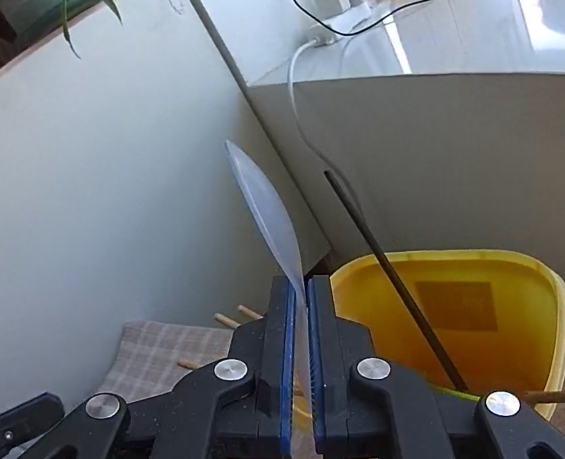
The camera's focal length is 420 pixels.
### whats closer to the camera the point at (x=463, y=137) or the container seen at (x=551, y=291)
The container seen at (x=551, y=291).

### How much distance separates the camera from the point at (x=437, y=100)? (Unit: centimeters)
31.2 cm, roughly.

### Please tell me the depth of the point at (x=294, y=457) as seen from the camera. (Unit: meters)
Roughly 0.310 m from the viewpoint.

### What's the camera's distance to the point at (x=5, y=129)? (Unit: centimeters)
Its depth is about 39.8 cm.

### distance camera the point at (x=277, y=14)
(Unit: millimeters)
539 mm.

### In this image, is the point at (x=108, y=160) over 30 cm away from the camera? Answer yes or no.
Yes

